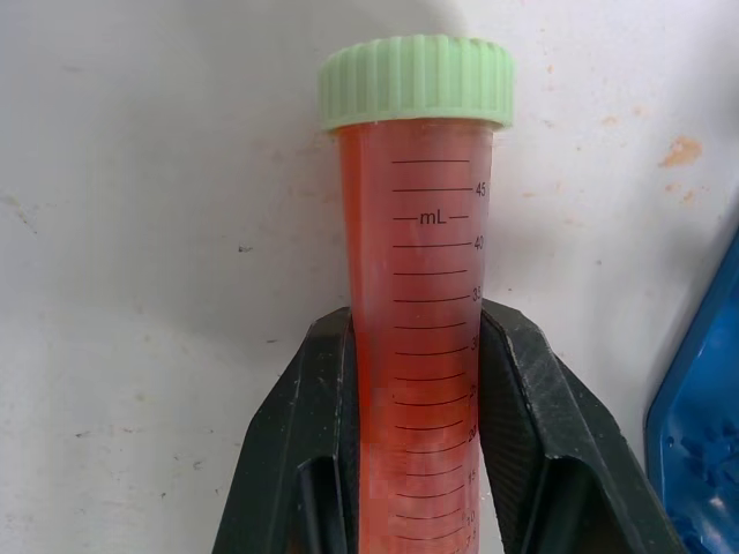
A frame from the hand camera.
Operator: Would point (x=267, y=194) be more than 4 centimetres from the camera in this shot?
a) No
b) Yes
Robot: b
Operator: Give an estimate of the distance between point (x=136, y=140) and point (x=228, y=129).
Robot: 1.8 centimetres.
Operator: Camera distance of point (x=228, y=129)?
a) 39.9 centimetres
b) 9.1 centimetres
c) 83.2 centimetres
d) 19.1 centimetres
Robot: b
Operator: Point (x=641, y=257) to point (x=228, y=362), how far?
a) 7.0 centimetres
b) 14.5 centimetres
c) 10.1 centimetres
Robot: c
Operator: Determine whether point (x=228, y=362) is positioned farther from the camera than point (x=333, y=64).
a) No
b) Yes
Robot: b
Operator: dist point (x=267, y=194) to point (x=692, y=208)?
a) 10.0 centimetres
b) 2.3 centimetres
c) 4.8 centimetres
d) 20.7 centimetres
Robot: a
